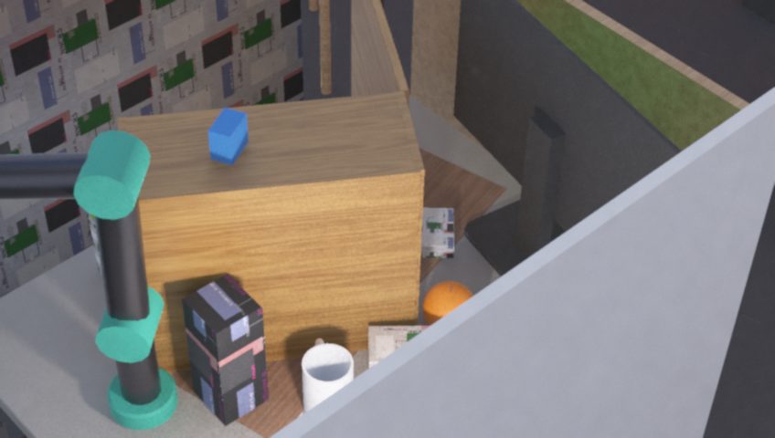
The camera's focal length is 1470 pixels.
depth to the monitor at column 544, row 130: 213 cm
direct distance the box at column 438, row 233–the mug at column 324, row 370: 34 cm
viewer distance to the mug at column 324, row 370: 211 cm
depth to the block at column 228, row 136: 192 cm
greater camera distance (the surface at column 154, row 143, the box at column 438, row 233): the box at column 438, row 233
